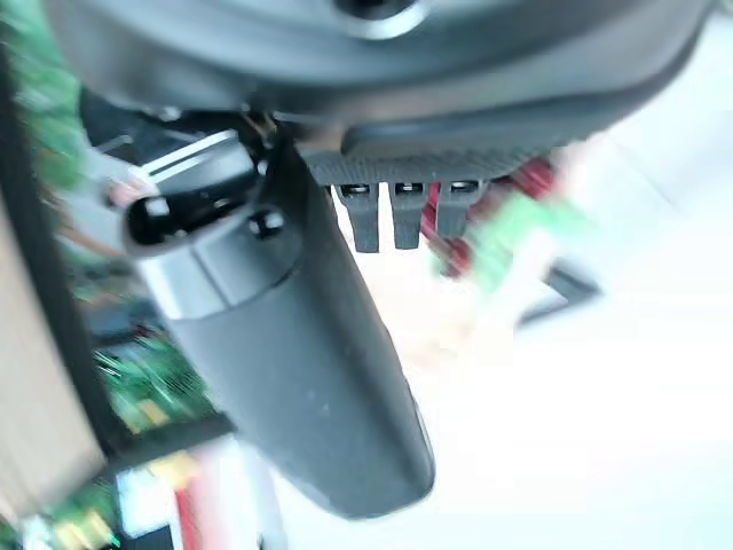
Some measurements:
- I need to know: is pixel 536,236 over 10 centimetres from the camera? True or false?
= true
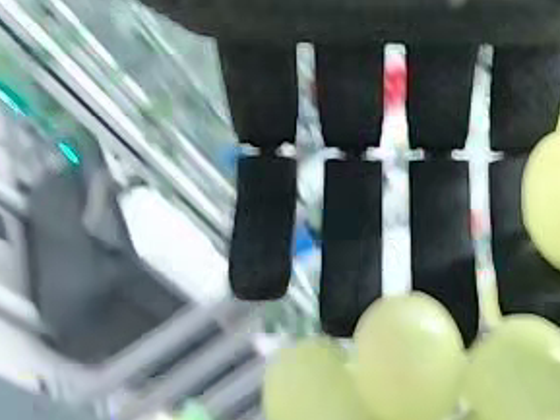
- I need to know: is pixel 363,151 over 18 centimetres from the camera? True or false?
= false
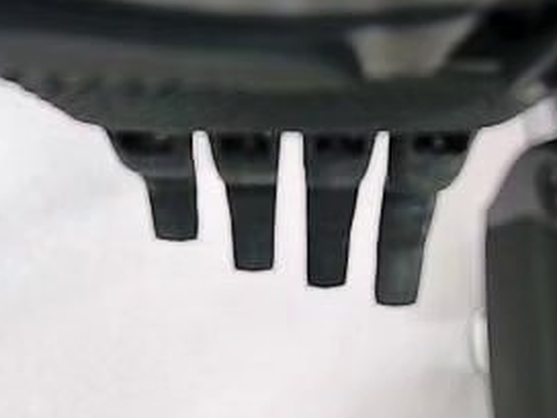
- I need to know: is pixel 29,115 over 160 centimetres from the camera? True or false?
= false
